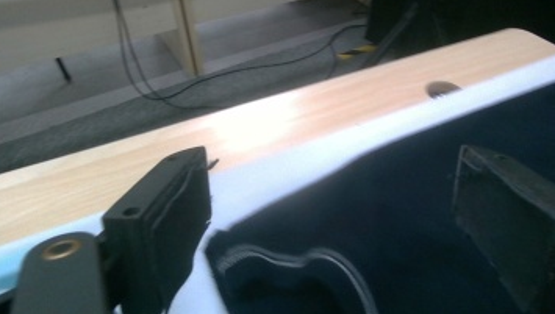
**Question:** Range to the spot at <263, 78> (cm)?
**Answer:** 150.4 cm

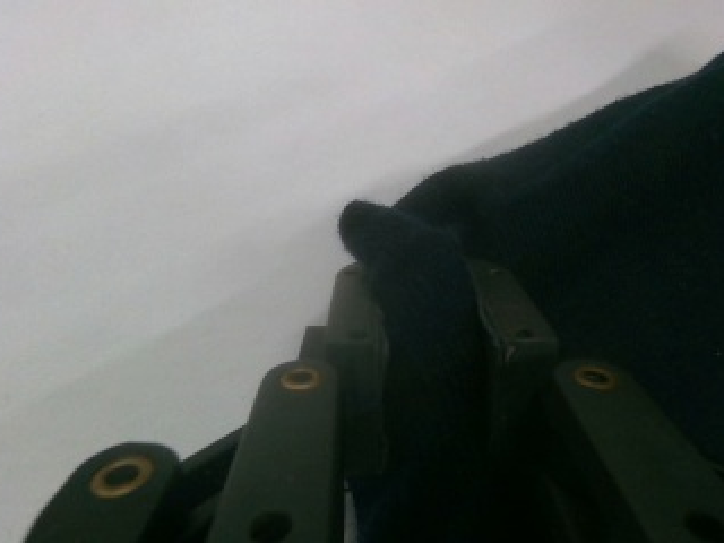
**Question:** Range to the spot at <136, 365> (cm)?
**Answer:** 10.1 cm

